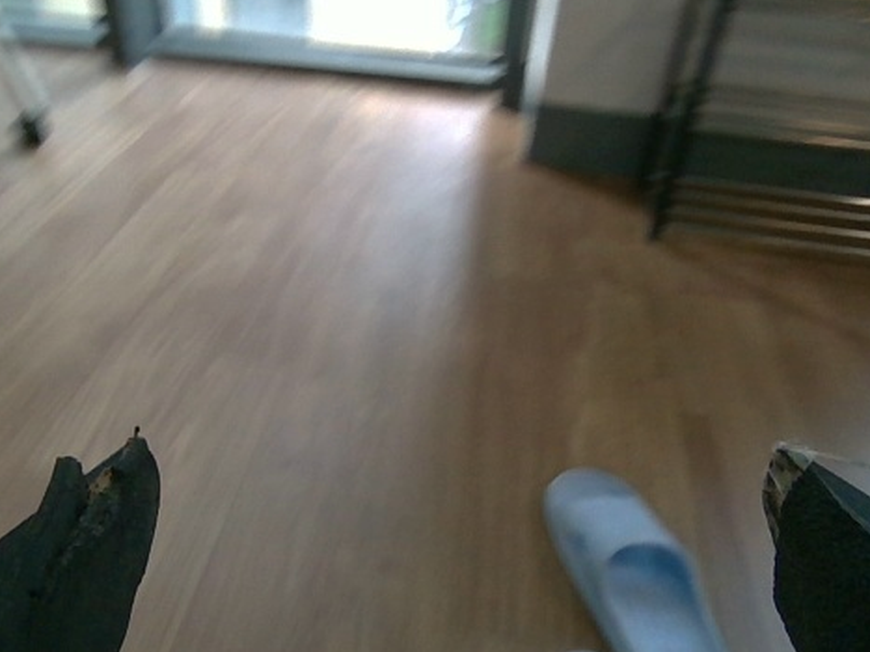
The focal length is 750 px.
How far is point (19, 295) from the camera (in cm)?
91.0
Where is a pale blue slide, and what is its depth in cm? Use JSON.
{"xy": [630, 569], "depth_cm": 60.3}
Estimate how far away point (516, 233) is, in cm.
106.2
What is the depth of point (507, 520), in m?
0.67
